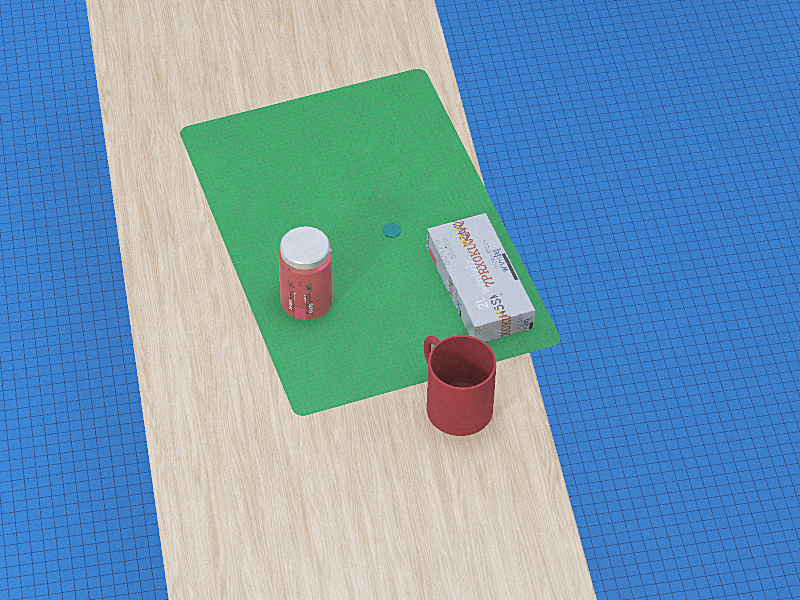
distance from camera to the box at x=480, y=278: 10.5 ft
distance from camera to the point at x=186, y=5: 11.8 ft
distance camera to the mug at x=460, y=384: 10.3 ft
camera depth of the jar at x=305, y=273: 10.3 ft
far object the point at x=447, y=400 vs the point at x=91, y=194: the point at x=91, y=194
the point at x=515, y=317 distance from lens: 10.4 ft
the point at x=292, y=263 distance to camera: 10.3 ft
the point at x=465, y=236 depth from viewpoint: 10.7 ft
